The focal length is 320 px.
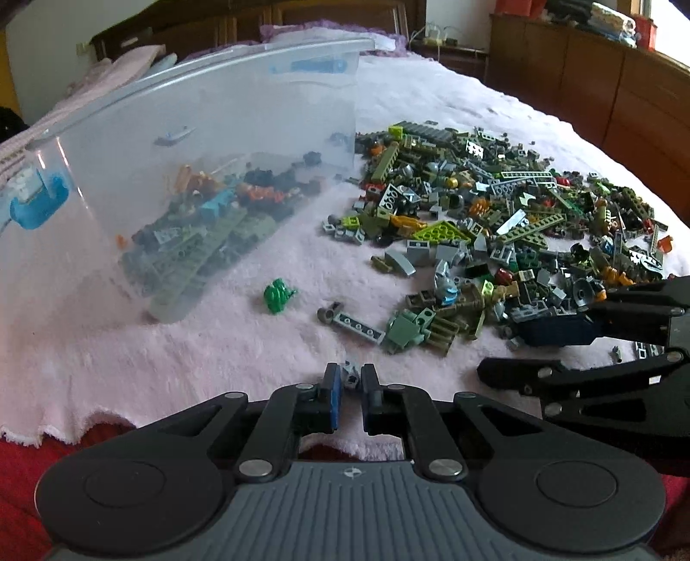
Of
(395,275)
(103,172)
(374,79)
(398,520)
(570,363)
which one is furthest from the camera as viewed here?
(374,79)

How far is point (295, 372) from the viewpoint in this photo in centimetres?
17.0

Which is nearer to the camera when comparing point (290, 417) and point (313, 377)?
point (290, 417)

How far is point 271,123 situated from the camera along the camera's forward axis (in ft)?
0.622

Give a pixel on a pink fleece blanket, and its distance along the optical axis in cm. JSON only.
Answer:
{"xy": [215, 345], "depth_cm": 18.0}

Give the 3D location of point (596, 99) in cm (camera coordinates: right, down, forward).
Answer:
(107.7, -87.1, 91.7)

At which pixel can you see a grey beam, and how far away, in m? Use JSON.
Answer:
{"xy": [358, 327], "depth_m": 0.189}

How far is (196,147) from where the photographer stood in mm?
148

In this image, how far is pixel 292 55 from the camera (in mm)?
161

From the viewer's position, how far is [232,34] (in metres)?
1.252

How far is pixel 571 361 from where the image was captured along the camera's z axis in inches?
6.59

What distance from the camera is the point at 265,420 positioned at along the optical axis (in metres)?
0.079

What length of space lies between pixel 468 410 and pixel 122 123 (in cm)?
17.5

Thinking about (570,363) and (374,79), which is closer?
(570,363)

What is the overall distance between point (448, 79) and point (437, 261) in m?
0.886

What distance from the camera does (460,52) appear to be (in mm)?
1337

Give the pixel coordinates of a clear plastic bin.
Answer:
[193,143]

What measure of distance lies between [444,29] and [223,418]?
213.2cm

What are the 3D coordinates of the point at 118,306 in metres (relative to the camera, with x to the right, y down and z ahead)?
(-0.180, 0.008, 0.200)

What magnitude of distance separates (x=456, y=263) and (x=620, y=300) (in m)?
0.112
